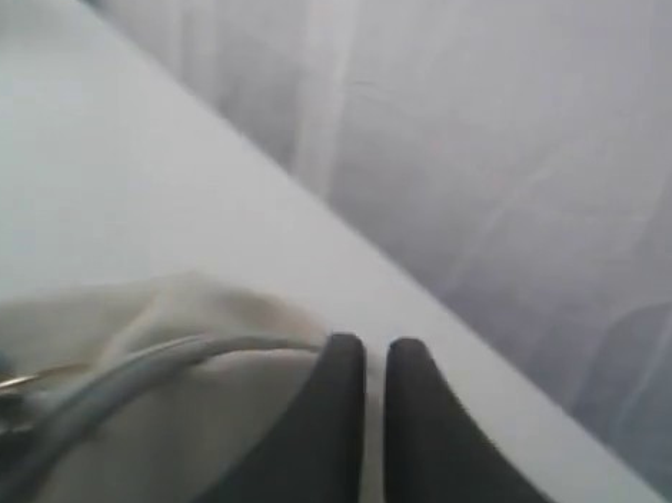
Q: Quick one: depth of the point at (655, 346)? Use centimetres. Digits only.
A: 45.8
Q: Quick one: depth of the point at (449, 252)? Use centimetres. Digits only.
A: 57.6
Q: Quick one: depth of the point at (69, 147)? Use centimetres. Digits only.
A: 58.3
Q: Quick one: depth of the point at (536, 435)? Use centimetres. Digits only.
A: 40.2
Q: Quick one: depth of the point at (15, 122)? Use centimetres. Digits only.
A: 60.1
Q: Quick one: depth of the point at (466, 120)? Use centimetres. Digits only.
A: 51.2
